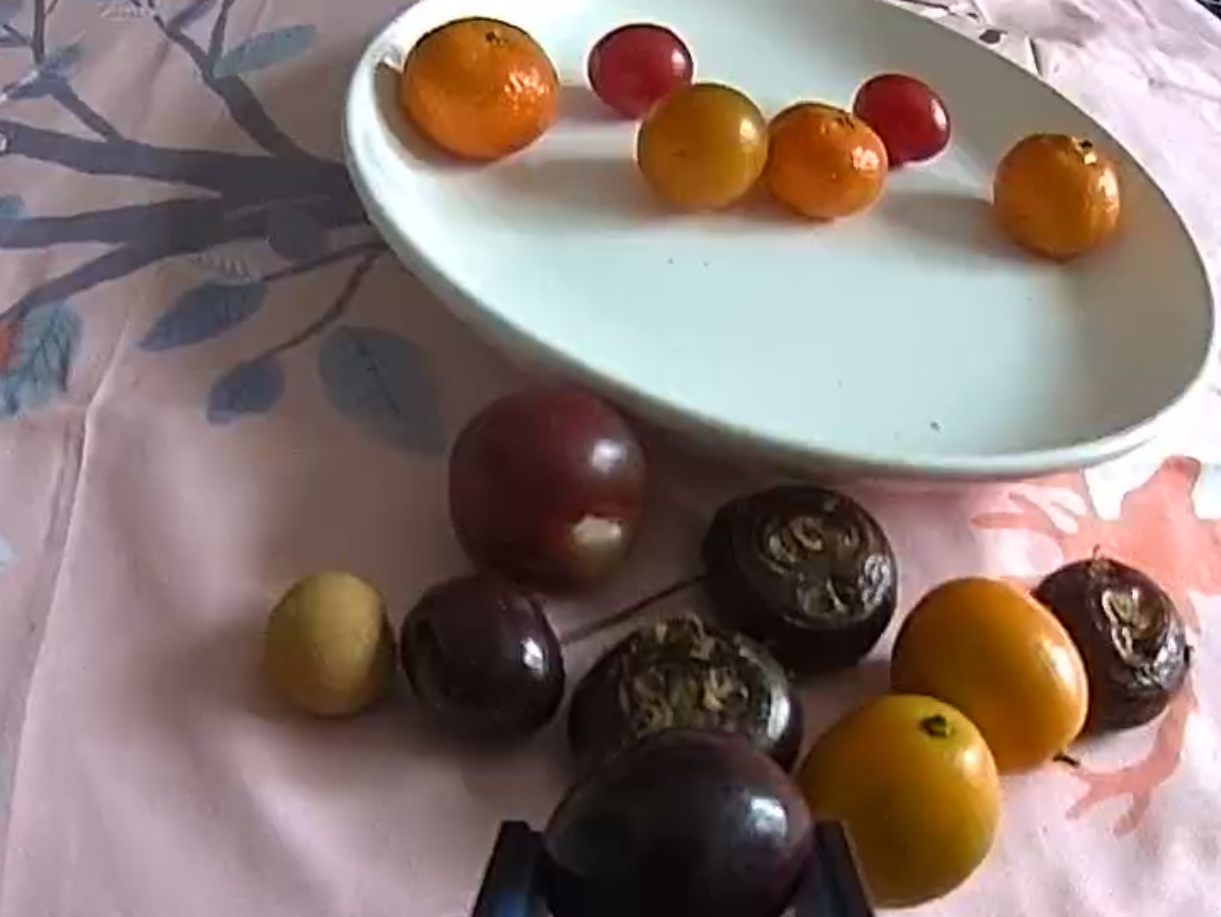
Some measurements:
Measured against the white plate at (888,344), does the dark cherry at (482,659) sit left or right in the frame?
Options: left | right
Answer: left
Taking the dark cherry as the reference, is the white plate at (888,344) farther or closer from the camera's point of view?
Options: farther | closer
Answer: farther
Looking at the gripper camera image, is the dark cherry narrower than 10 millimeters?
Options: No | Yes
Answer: No
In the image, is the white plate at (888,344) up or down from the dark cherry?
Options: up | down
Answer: up
